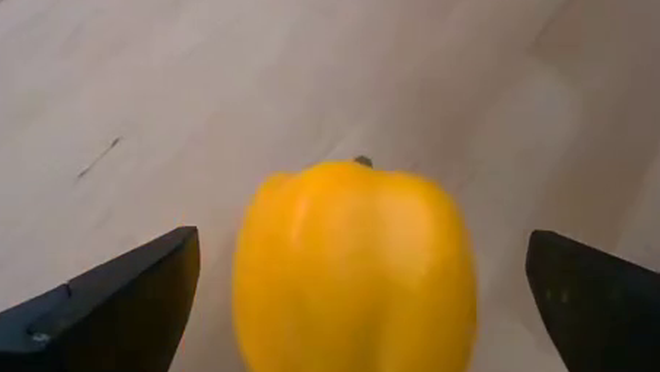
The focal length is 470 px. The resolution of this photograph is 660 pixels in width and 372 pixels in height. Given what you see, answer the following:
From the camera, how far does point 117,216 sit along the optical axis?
0.179m

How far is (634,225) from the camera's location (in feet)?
0.886

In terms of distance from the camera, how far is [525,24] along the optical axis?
0.282 metres

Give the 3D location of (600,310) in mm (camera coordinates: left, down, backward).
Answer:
(-45, 20, -81)

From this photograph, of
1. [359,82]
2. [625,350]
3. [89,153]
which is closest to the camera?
[625,350]

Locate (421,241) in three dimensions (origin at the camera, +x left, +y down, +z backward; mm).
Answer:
(-27, 16, -140)

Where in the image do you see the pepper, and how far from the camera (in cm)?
(354, 289), 13.1 cm

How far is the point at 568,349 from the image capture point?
3.59 inches

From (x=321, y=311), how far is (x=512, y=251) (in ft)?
0.464

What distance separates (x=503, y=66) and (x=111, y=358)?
0.833 ft

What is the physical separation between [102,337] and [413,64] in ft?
0.695

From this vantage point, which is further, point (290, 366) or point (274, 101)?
point (274, 101)

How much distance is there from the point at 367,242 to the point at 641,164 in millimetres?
230

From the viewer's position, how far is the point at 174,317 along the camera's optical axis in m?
0.094

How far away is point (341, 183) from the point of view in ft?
0.470

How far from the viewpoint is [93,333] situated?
6.6 centimetres

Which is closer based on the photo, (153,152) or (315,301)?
(315,301)

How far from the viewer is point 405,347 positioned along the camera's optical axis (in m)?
0.132
